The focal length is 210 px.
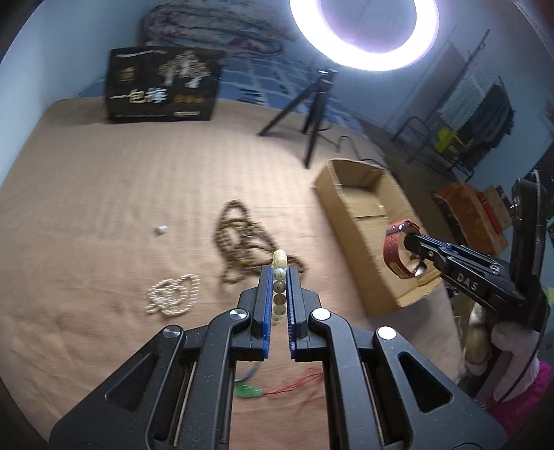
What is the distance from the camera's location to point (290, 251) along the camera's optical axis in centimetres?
28.9

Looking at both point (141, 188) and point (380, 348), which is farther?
point (141, 188)

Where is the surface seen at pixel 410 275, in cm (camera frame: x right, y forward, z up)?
(12.8, 17.2, -5.5)

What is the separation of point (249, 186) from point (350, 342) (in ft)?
0.971

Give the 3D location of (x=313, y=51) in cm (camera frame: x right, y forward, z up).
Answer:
(27.0, 122.4, 125.2)

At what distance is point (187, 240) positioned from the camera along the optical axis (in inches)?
9.62

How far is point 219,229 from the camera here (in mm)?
266

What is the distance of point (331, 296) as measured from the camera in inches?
10.65

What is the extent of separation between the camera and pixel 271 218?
12.24 inches

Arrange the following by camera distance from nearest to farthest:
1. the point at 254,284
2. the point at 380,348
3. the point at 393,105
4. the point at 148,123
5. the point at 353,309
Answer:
the point at 380,348 → the point at 254,284 → the point at 353,309 → the point at 148,123 → the point at 393,105

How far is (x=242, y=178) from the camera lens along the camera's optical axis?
33.5cm

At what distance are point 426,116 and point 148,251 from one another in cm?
261.7

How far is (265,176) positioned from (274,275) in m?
0.260

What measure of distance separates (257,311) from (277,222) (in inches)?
9.19

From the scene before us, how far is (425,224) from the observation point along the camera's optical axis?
3.773 feet

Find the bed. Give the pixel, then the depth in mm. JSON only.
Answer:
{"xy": [104, 208], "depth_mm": 218}

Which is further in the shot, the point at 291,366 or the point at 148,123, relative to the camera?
the point at 148,123

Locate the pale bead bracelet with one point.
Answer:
(279, 277)

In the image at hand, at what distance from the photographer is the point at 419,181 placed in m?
1.483
